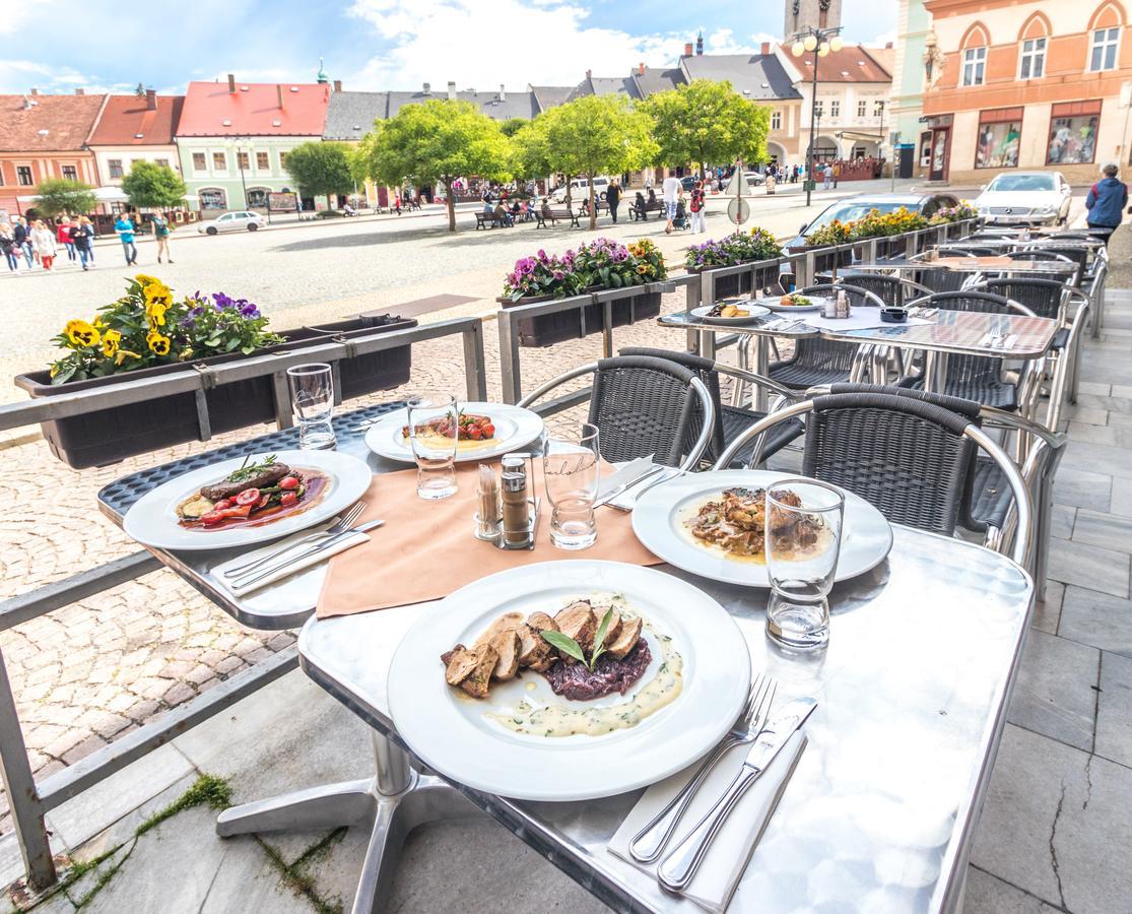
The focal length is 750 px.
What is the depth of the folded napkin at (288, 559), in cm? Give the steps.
Edge pixels: (223, 587), (384, 521)
Physical size across the view: about 31.3 cm
Size in the image = sqrt((384 - 223)^2 + (587 - 521)^2) = 174 px
Depth = focal length * physical size / size in the image = 750 * 31.3 / 174 = 134.9 cm
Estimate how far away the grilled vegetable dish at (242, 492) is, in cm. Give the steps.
Edge pixels: (175, 510), (327, 483)
Physical size across the view: about 31.8 cm
Size in the image = sqrt((327 - 175)^2 + (510 - 483)^2) = 154 px
Depth = focal length * physical size / size in the image = 750 * 31.8 / 154 = 154.9 cm
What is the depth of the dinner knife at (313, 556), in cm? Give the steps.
Edge pixels: (230, 586), (384, 523)
Physical size across the view: about 30.7 cm
Size in the image = sqrt((384 - 230)^2 + (586 - 523)^2) = 166 px
Depth = focal length * physical size / size in the image = 750 * 30.7 / 166 = 138.7 cm
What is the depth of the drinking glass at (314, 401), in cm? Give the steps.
Edge pixels: (308, 363), (316, 450)
Physical size across the view: about 22.3 cm
Size in the image = sqrt((316 - 308)^2 + (450 - 363)^2) = 87 px
Depth = focal length * physical size / size in the image = 750 * 22.3 / 87 = 192.2 cm
